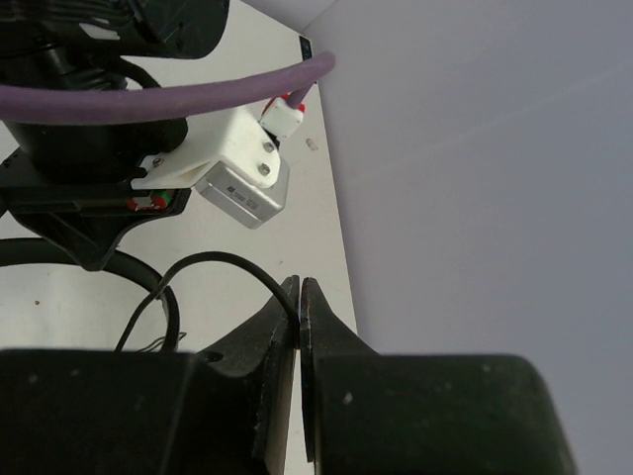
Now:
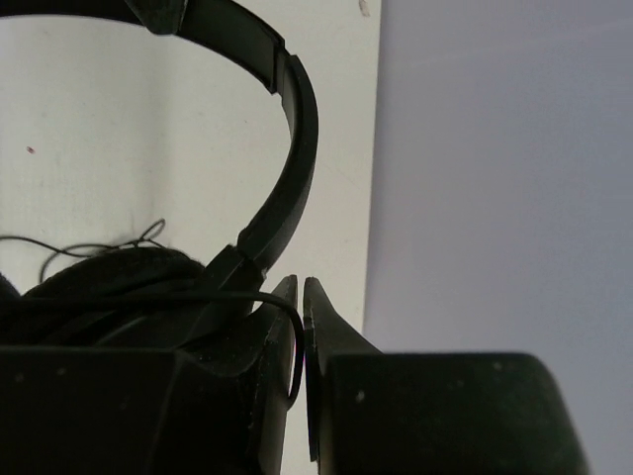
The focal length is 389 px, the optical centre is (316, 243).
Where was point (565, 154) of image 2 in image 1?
[498, 223]
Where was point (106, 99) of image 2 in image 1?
hidden
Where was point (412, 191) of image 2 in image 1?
[384, 282]
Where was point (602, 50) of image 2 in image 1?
[497, 138]
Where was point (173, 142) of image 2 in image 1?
hidden
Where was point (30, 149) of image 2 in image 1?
[37, 302]
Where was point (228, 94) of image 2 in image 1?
[200, 231]
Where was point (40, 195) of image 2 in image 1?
[42, 337]
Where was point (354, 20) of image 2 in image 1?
[303, 154]
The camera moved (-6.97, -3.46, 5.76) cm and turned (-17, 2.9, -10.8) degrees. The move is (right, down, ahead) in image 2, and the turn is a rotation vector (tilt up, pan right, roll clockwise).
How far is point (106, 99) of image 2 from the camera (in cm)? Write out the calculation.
In image 1: hidden, so can't triangulate
Estimated depth: about 35.5 cm
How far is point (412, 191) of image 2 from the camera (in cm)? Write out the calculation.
In image 1: (384, 282)
Lens distortion: small
With the camera's turn undone = (384, 282) rotated by (17, -2.9, 10.8) degrees = (367, 177)
Disparity in x = 367 - 412 = -45 px
Pixels from centre = 367 - 316 = 51 px
Depth = (focal length * move right - pixels from centre * move ahead) / disparity = (389 * (-6.97) - 51 * 5.76) / (-45) = (-2711.33 - 293.76) / (-45) = -3005.09 / (-45) = 66.8 cm
